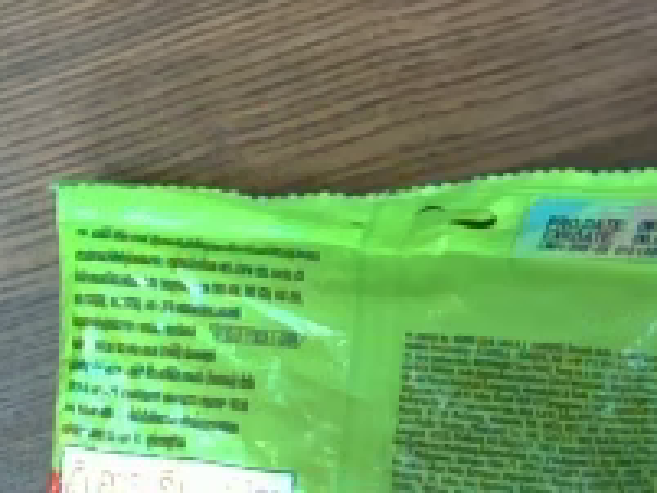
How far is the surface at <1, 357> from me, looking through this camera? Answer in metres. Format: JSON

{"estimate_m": 0.249}

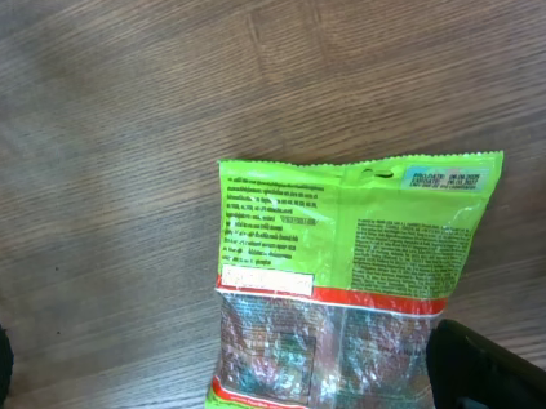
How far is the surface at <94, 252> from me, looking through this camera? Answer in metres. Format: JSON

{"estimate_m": 0.261}

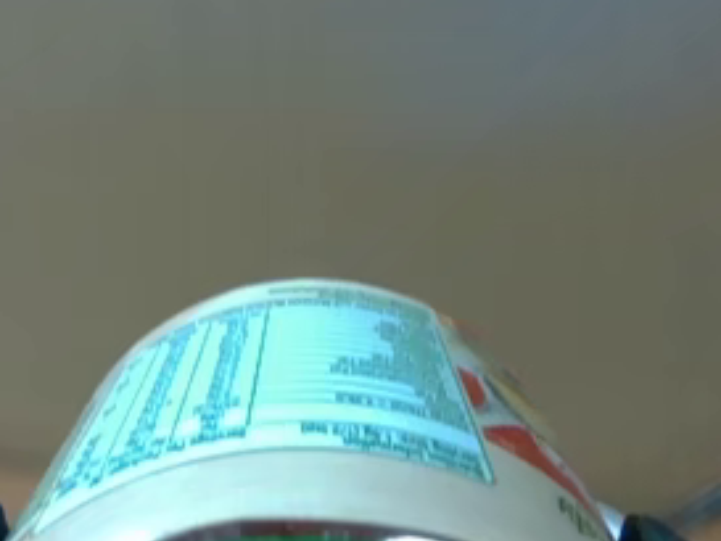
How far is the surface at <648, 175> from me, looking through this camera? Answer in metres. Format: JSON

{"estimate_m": 0.213}

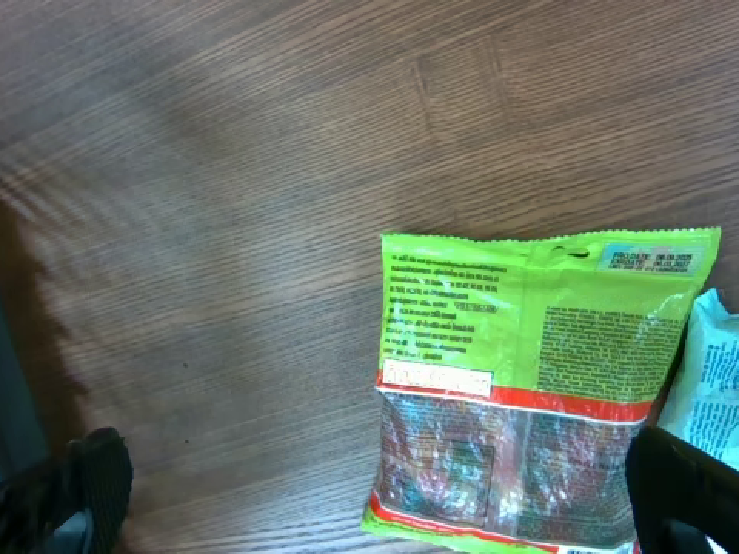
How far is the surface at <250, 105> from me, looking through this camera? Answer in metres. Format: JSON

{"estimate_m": 0.257}

